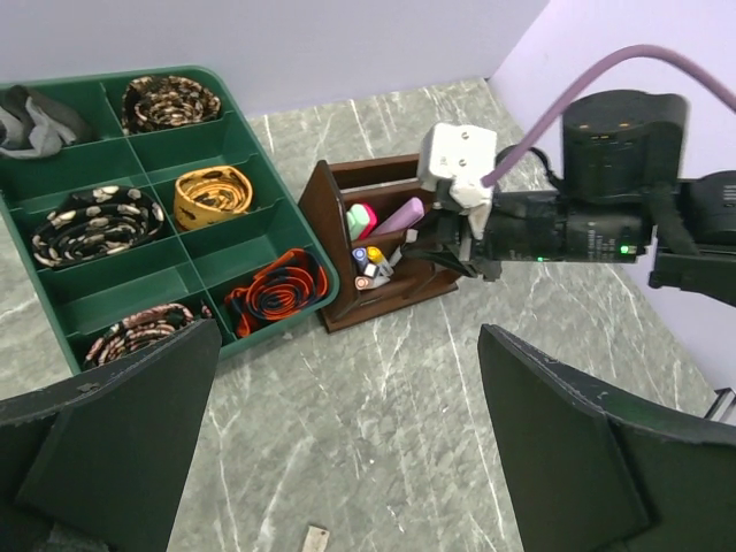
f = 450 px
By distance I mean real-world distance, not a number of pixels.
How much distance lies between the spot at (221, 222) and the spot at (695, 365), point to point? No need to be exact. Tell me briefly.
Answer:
Roughly 0.79 m in a straight line.
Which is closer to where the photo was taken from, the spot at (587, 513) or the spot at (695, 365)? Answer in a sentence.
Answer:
I'd say the spot at (587, 513).
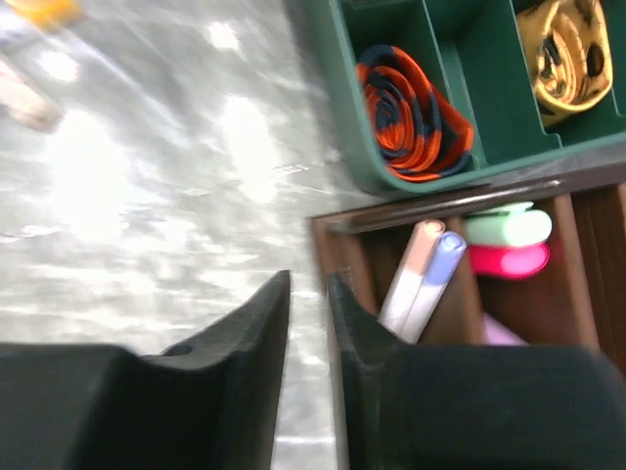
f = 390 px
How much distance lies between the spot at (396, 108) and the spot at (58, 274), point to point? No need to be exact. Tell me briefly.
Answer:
Roughly 0.25 m in a straight line.
